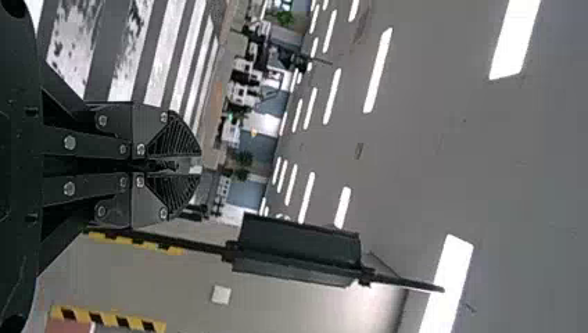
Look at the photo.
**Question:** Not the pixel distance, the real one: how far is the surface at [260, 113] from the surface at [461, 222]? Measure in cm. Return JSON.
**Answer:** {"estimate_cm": 958.0}

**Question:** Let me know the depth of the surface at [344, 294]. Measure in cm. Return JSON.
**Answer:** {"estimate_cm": 237.5}

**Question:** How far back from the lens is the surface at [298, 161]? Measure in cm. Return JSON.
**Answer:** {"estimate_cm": 845.6}

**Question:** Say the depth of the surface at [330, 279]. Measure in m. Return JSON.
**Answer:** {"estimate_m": 1.671}

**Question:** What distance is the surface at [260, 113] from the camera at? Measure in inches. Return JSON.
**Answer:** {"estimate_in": 436.6}

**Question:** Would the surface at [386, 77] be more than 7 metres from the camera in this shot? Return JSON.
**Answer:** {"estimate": false}

